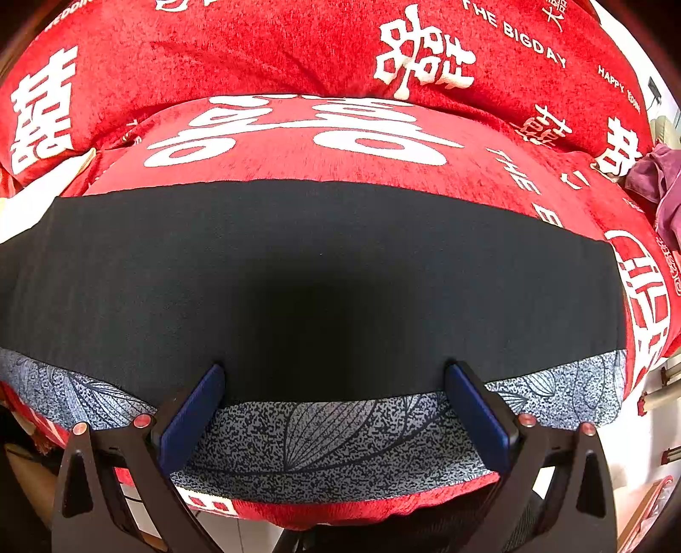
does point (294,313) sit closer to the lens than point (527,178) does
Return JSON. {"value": true}
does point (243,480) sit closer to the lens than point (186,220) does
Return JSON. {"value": true}
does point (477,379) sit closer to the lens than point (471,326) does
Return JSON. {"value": true}
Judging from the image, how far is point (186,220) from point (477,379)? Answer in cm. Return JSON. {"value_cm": 16.1}
